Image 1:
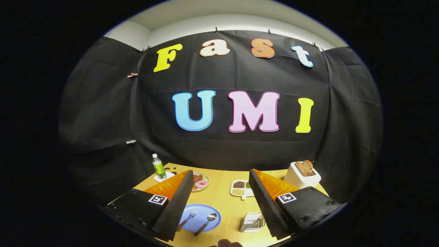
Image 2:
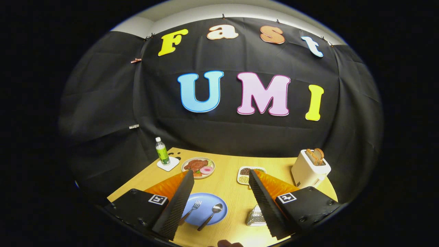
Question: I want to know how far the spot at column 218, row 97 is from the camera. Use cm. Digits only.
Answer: 71.7

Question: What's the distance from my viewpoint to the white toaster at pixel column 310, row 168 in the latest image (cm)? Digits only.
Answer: 33.2

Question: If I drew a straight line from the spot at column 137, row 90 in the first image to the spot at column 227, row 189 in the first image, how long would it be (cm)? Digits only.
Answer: 121.3

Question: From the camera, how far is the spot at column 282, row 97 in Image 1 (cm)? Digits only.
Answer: 69.1

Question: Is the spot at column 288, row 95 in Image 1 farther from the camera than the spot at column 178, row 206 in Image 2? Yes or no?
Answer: Yes

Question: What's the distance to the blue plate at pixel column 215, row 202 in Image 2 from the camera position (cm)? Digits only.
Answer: 37.1

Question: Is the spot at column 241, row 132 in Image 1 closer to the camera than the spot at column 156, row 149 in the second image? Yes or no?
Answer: No

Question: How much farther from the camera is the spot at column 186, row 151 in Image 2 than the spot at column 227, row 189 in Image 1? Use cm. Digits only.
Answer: 30.7

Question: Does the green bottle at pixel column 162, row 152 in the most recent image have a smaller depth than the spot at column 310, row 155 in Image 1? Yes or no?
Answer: Yes

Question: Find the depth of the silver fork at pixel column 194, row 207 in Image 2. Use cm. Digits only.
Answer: 33.3

